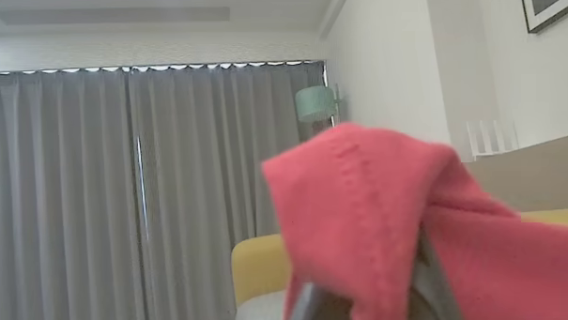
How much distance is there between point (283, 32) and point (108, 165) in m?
1.71

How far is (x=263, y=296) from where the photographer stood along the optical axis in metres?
2.57

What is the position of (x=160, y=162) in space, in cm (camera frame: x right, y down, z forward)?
(-89.9, 2.3, 366.1)

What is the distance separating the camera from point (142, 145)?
3.66 m

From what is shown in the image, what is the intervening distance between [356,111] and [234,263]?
1294 millimetres

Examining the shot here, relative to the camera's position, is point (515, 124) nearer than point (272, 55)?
Yes

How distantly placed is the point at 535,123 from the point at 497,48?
16.70 inches

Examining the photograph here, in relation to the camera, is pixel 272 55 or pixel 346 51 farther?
pixel 272 55

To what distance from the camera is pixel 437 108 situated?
78.21 inches

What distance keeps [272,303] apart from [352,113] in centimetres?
151.0

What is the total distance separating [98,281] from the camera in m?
3.47

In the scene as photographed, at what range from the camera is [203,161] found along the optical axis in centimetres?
370.0

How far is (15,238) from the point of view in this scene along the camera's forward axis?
3.46 m

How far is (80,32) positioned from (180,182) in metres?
1.34

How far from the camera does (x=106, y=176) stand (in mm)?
3595

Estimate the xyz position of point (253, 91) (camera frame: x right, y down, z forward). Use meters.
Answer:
(-0.225, -0.556, 3.850)

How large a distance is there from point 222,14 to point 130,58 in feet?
2.52

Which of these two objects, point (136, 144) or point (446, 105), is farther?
point (136, 144)

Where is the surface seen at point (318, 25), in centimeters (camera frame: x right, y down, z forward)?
(30.1, -112.7, 387.8)

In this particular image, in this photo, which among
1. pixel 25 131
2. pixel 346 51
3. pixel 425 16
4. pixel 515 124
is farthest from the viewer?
pixel 25 131

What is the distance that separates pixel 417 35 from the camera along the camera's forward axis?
2140mm

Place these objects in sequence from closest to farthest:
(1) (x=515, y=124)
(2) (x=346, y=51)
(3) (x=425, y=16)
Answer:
(1) (x=515, y=124) → (3) (x=425, y=16) → (2) (x=346, y=51)

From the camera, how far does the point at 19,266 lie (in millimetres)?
3437
